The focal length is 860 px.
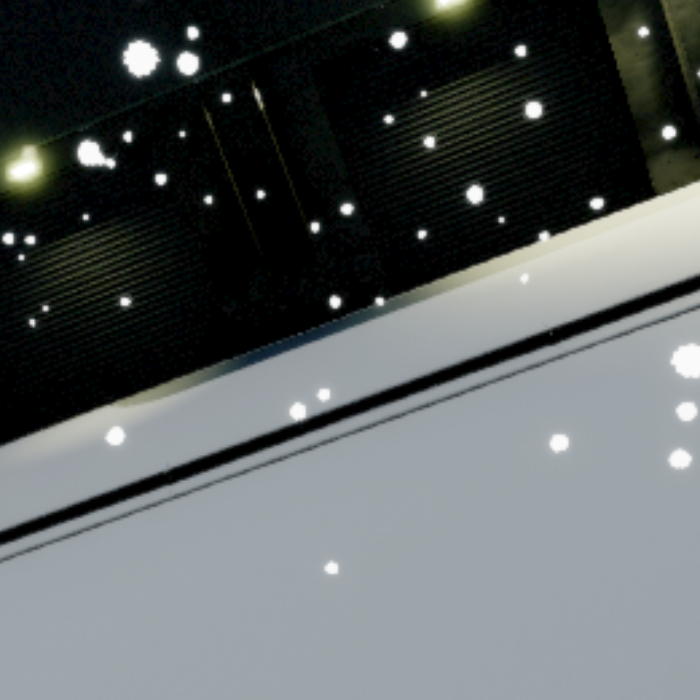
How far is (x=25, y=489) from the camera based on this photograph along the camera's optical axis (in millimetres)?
12120

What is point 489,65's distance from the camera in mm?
15750

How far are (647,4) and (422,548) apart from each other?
39.8ft

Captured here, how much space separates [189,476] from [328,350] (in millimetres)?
3837

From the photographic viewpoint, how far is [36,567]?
9703mm

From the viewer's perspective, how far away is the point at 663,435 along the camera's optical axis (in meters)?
7.70

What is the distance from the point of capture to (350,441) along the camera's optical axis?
10192 millimetres

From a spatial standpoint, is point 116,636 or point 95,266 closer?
point 116,636

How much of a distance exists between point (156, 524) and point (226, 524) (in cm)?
116

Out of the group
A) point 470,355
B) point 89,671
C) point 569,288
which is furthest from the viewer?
point 569,288

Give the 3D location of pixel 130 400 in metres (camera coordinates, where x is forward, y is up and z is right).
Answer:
(15.45, -0.93, -4.13)

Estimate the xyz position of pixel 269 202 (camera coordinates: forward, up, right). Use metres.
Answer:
(15.30, 2.67, -1.53)

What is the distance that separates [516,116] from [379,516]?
10.2 metres

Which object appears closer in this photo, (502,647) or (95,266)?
(502,647)

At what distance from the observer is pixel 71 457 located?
12979 mm

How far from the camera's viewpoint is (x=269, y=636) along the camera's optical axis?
663 cm

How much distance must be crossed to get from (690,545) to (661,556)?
21 cm

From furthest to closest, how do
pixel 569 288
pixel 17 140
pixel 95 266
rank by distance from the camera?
pixel 95 266, pixel 17 140, pixel 569 288

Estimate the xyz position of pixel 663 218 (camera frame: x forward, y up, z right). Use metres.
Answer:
(14.26, 2.10, 4.80)

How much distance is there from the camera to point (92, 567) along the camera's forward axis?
9126 millimetres

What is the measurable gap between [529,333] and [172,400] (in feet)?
20.6

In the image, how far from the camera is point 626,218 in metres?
15.3
